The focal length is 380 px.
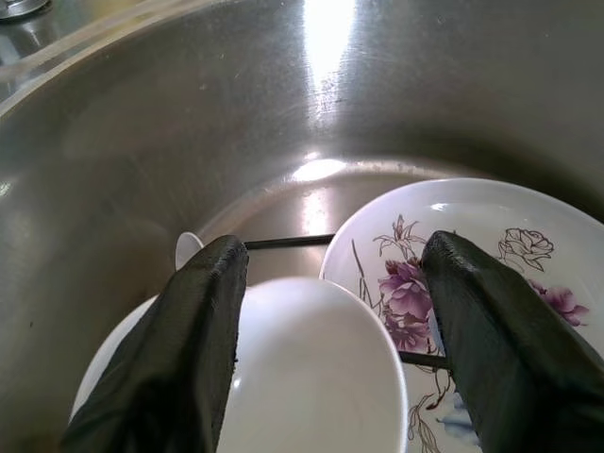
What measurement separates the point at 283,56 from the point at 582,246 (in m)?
0.222

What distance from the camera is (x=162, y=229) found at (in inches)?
9.04

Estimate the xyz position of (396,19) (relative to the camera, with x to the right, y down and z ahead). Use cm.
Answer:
(5.6, -12.0, 22.6)

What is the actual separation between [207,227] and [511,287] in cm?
21.1

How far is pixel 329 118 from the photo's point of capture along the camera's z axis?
261 mm

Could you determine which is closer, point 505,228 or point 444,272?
point 444,272

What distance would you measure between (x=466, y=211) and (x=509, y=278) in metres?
0.209

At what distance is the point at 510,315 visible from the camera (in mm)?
66

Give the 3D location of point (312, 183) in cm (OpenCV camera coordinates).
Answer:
(0.8, -2.8, 28.3)

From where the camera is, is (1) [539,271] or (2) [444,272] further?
(1) [539,271]

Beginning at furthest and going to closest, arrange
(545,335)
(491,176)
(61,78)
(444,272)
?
(491,176) > (61,78) > (444,272) > (545,335)

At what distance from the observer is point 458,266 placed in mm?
82

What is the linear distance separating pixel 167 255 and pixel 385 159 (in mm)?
166

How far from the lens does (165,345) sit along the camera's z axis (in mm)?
61

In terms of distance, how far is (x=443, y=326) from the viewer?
3.57 inches

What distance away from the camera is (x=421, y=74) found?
0.242 m

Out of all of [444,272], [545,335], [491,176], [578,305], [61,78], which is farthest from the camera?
[491,176]

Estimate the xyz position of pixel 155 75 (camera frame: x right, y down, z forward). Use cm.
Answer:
(-7.8, -7.8, 20.2)

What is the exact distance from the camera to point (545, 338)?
6.2 cm

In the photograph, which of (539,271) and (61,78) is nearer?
(61,78)

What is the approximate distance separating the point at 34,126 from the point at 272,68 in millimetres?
130

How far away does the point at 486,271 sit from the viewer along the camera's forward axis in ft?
0.252
